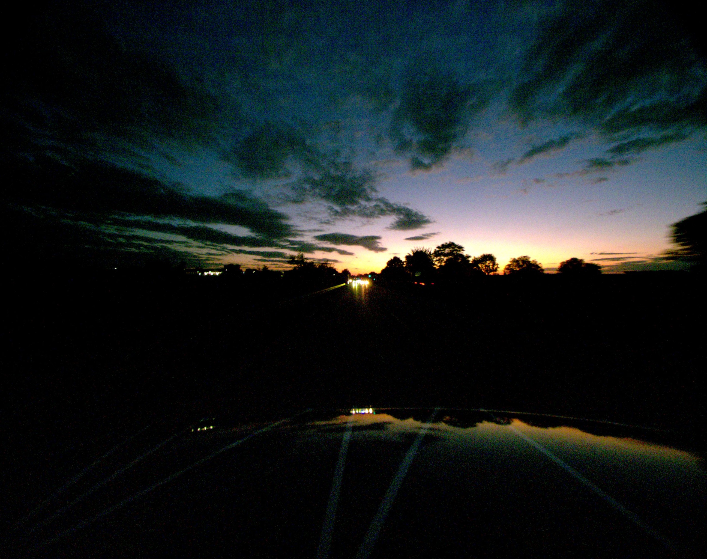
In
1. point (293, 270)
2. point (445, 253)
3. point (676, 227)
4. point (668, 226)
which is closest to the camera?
point (676, 227)

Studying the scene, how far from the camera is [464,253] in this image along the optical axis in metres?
57.5

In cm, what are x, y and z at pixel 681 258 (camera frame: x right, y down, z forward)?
(2694, -200, 2048)

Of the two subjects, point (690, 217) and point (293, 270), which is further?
point (293, 270)

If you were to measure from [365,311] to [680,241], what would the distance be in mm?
25423

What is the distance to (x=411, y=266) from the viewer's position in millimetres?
77089

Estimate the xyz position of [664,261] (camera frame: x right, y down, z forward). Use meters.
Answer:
(25.97, -1.78, 20.79)

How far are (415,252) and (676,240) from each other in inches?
2255

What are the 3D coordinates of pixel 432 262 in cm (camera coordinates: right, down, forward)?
(2363, -609, 7555)

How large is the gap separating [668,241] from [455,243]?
1451 inches

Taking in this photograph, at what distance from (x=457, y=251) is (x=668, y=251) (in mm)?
35592

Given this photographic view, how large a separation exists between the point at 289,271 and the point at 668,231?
2877 inches

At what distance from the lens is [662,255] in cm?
2096

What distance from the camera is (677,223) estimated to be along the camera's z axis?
20.1 metres

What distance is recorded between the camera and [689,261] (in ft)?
65.8

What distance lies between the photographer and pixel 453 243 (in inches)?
2240

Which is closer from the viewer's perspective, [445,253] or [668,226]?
[668,226]

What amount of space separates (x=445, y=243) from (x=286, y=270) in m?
44.0

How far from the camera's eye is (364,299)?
2019 centimetres

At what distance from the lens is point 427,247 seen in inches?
3037

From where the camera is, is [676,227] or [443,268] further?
[443,268]

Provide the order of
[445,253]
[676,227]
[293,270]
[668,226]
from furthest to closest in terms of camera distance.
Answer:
[293,270], [445,253], [668,226], [676,227]

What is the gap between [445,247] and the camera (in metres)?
59.6
